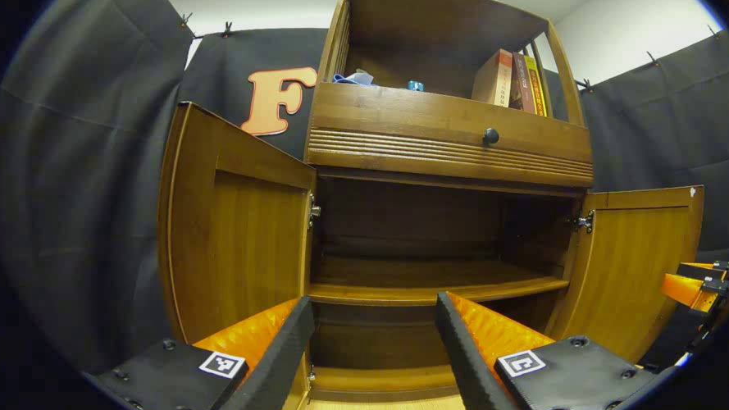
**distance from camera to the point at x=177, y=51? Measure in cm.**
72.4

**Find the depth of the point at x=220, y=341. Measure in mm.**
89

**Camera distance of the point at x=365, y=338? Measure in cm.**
73.0

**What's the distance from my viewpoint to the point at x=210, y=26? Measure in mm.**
936

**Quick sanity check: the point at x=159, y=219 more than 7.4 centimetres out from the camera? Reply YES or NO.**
YES.

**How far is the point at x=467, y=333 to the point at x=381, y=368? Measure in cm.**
60.9

